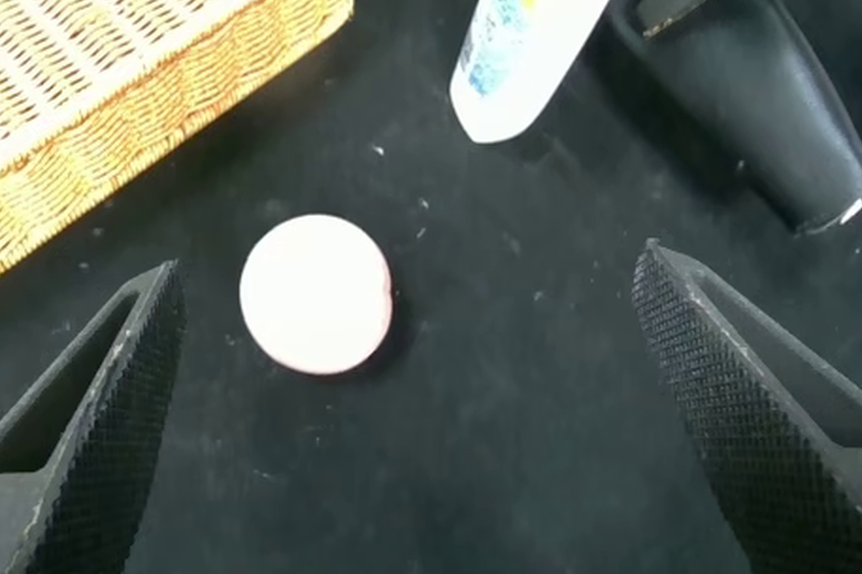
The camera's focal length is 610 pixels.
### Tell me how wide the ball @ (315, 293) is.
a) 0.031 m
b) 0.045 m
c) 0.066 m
c)

